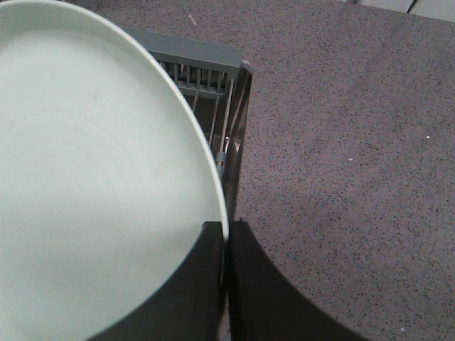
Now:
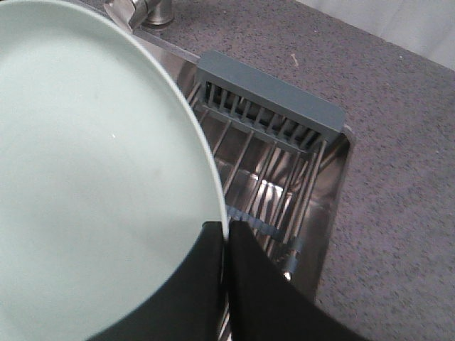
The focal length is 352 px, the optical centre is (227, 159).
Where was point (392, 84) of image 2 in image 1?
[276, 20]
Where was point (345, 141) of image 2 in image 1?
[248, 74]
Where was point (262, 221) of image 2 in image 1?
hidden
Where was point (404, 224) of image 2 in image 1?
[300, 121]
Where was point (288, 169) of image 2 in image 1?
[212, 114]
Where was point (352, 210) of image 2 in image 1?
[258, 121]
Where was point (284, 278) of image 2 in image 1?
on the gripper
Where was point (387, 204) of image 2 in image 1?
[285, 110]
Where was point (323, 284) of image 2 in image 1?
[244, 177]
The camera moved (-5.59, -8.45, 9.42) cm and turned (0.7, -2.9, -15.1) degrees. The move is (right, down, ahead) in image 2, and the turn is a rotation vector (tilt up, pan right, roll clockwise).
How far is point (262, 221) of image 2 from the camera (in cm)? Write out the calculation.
Match in image 1: hidden, so can't triangulate
Depth ≈ 43.4 cm
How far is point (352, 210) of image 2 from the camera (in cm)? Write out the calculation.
Match in image 1: (258, 121)
Lens distortion: small
Corrected for the turn = (258, 121) rotated by (-0.7, 2.9, 15.1) degrees = (284, 137)
Disparity in y = 137 - 210 = -73 px
Pixels from centre = 137 - 159 = -22 px
Depth = (focal length × move down - pixels from centre × move ahead) / disparity = (352 × (-8.45) - (-22) × 9.42) / (-73) = (-2974.4 - (-207.24)) / (-73) = -2767.16 / (-73) = 37.9 cm
